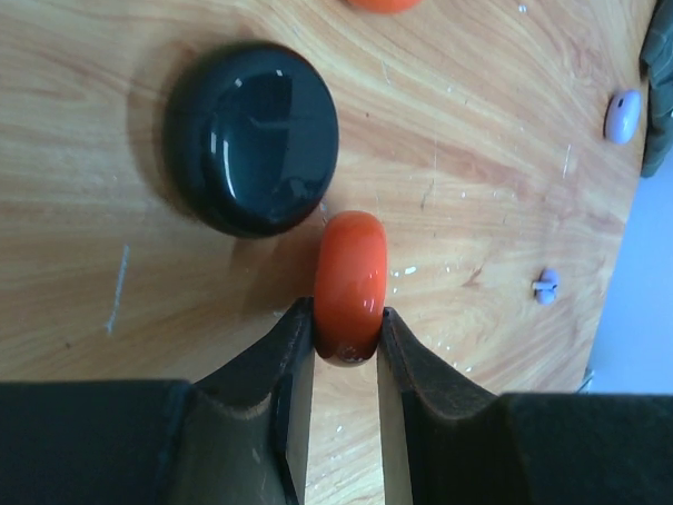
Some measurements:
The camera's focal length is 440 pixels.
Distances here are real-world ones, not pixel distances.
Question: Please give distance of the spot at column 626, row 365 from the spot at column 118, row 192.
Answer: Taking depth into account, the spot at column 626, row 365 and the spot at column 118, row 192 are 84.1 centimeters apart.

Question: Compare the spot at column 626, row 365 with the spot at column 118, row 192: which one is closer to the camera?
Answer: Comparing the spot at column 626, row 365 with the spot at column 118, row 192, the nearer to the camera is the spot at column 118, row 192.

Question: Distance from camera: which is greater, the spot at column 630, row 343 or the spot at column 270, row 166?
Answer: Of the spot at column 630, row 343 and the spot at column 270, row 166, the one with the larger depth is the spot at column 630, row 343.

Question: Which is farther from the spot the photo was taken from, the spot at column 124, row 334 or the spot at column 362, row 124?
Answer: In this photo, of the spot at column 124, row 334 and the spot at column 362, row 124, the more distant one is the spot at column 362, row 124.

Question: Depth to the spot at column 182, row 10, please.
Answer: From the viewpoint of this photo, the spot at column 182, row 10 is 10.2 centimeters away.

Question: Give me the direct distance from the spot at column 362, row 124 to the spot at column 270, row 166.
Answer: The actual distance between the spot at column 362, row 124 and the spot at column 270, row 166 is close to 5.8 centimeters.

